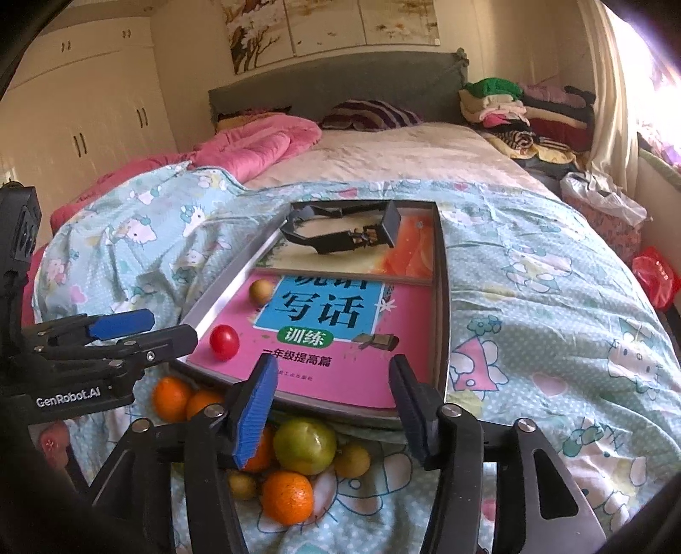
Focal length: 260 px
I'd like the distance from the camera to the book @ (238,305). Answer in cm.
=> 27.2 centimeters
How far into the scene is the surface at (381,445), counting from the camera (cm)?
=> 15.0 centimeters
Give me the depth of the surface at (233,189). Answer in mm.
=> 586 millimeters
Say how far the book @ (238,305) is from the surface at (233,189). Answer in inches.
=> 17.3 inches
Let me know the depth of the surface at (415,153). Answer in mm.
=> 716 millimeters
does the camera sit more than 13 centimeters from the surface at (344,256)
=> Yes
